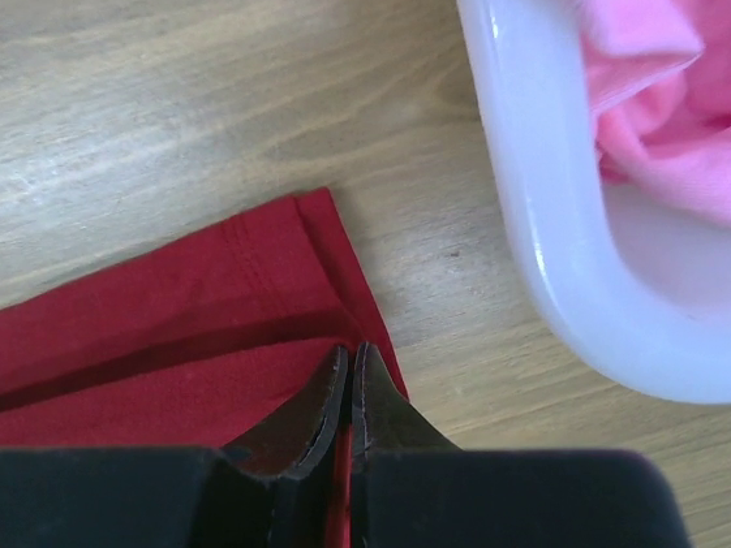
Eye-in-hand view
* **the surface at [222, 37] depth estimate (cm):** 15.5
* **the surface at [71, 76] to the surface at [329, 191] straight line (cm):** 8.3
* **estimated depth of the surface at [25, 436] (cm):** 17.8
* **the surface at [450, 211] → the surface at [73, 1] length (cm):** 12.8
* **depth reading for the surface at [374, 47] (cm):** 15.9
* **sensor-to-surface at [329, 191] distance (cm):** 16.8
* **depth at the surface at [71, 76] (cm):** 15.4
